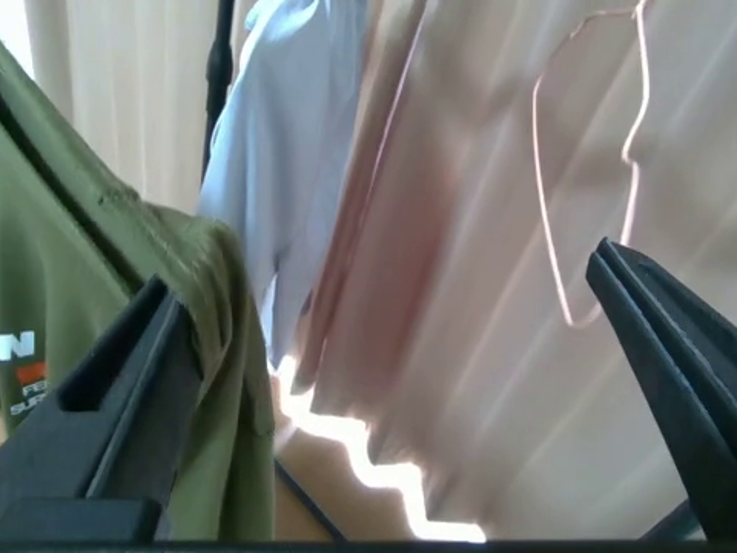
The photo places the point at (191, 29) at a depth of 84 cm.
From where the picture was taken, the point at (317, 492) is about 101 cm away.
The point at (333, 326) appears at a camera distance of 105 cm.
